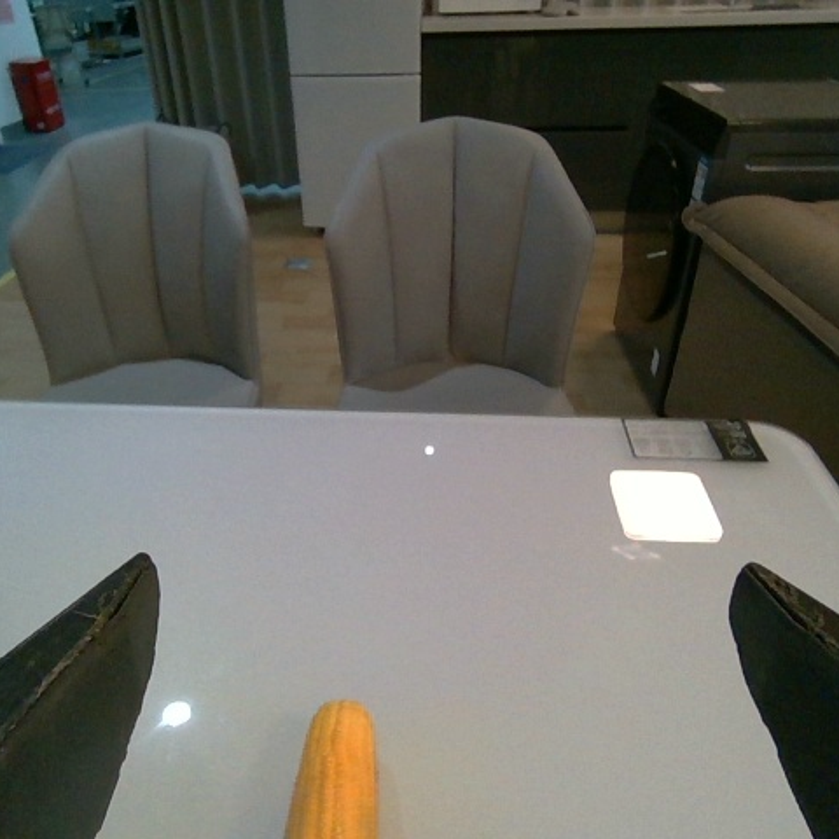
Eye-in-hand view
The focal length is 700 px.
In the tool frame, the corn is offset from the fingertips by 35 mm left, 274 mm down and 133 mm forward.
